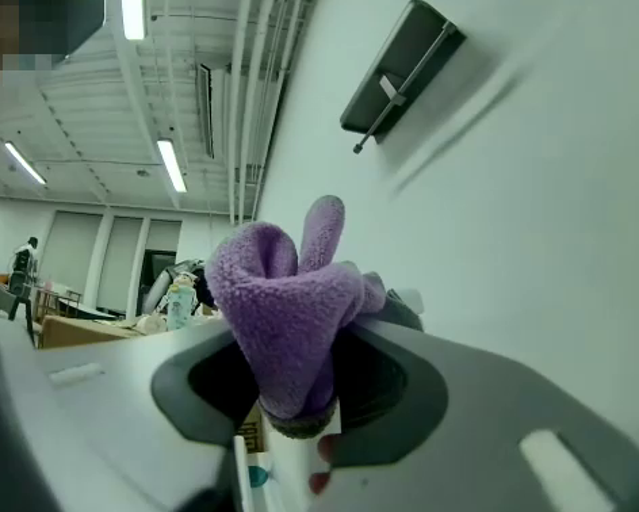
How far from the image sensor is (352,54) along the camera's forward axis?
0.483 metres

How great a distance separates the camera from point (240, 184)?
2954 millimetres

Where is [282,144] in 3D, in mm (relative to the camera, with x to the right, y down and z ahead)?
(-324, -983, 1605)

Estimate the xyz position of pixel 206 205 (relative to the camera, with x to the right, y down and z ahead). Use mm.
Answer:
(-2462, -1038, 3944)

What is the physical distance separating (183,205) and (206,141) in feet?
7.428

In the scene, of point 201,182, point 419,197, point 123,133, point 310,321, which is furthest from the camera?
point 201,182

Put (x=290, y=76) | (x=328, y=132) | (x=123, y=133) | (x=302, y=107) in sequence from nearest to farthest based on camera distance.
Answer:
1. (x=328, y=132)
2. (x=302, y=107)
3. (x=290, y=76)
4. (x=123, y=133)

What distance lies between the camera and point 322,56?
0.709 meters

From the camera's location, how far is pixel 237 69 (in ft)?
3.999

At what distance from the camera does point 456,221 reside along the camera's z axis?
28.2cm

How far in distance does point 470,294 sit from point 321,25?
1415 mm

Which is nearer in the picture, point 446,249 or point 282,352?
point 282,352

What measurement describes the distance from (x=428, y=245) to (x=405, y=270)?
7.3 centimetres

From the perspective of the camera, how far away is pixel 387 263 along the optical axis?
0.438 metres

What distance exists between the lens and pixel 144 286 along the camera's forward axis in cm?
333.0

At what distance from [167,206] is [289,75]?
4.058m

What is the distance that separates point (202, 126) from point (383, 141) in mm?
2600

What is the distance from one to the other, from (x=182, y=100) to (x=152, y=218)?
3.067 meters

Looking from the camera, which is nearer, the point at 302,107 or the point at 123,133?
the point at 302,107

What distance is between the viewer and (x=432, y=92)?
0.891ft

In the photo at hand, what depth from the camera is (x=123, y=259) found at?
3.212 m

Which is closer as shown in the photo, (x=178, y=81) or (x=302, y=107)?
(x=302, y=107)

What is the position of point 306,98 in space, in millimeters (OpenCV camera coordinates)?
(-61, -899, 951)
